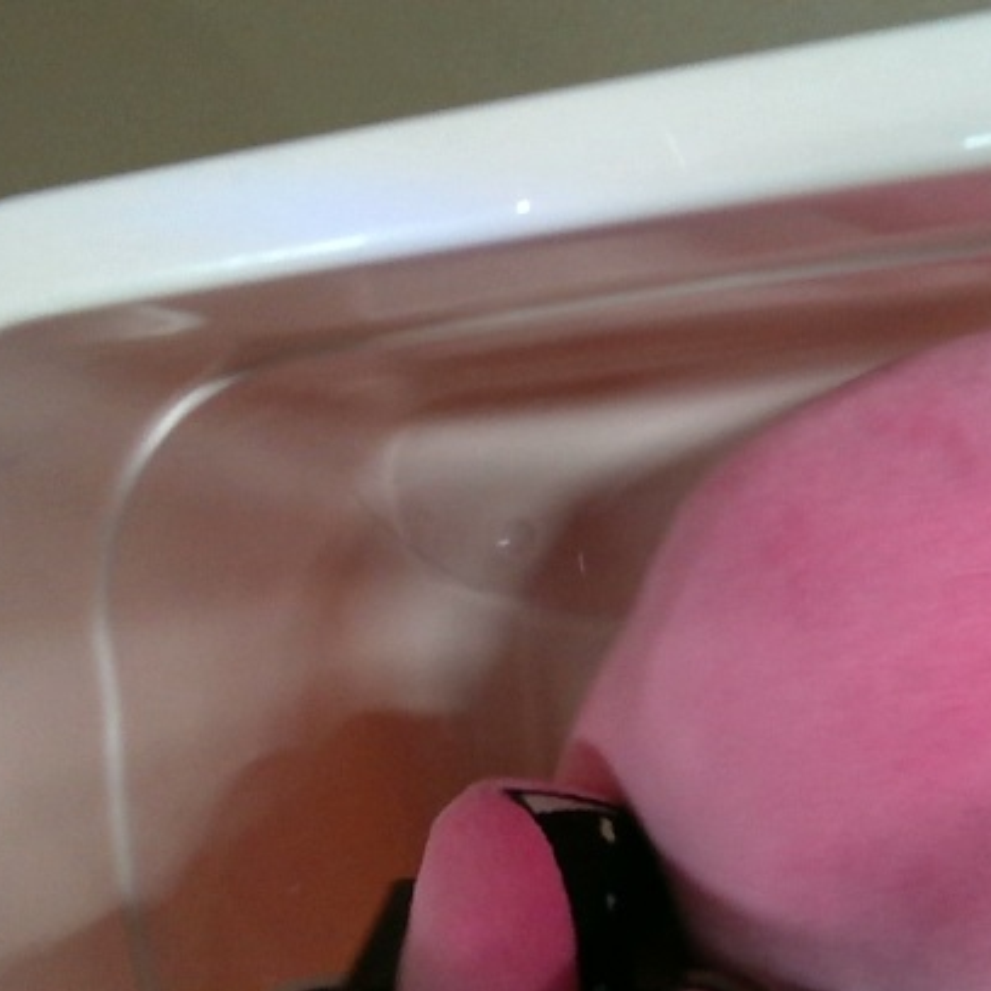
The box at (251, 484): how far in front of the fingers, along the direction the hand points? 29mm
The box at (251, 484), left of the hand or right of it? left
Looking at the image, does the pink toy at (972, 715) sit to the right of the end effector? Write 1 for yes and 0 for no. 1
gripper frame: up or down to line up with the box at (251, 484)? up
